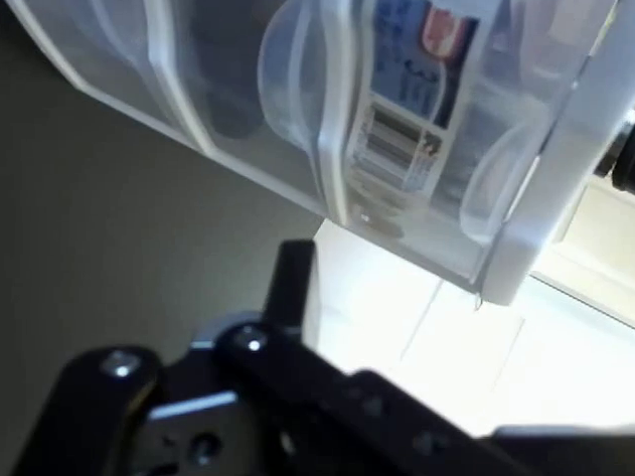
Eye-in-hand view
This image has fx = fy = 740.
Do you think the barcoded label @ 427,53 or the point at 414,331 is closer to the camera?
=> the barcoded label @ 427,53
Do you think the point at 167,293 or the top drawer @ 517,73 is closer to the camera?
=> the top drawer @ 517,73
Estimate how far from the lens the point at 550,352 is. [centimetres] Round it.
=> about 229 centimetres
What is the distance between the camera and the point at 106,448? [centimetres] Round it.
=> about 9 centimetres
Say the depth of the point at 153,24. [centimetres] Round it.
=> about 19 centimetres
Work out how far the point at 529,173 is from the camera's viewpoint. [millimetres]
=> about 157 millimetres
